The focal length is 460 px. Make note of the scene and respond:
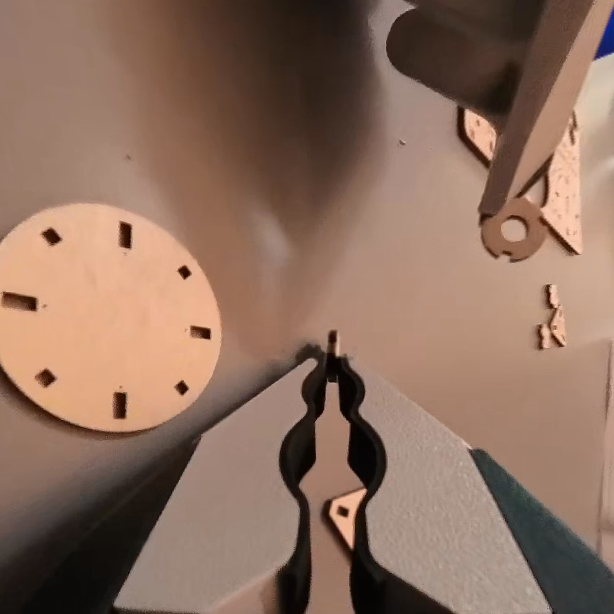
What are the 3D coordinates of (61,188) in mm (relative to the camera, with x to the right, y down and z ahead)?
(-55, -24, 115)

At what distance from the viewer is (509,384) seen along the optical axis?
0.836ft

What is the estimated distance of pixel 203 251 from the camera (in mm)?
136

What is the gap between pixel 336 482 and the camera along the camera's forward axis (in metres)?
0.151

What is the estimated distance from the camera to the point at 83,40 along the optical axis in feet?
0.418

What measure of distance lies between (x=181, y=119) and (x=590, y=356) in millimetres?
358

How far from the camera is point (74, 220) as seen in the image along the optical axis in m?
0.112

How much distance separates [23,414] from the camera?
98 mm

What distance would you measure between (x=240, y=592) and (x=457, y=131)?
0.249 metres

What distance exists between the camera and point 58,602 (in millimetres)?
60

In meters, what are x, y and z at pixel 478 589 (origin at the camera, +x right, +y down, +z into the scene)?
(0.025, 0.041, 0.058)

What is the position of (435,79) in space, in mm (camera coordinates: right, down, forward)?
(42, -69, 162)

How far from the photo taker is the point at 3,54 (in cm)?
11.4

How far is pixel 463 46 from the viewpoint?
0.162 m
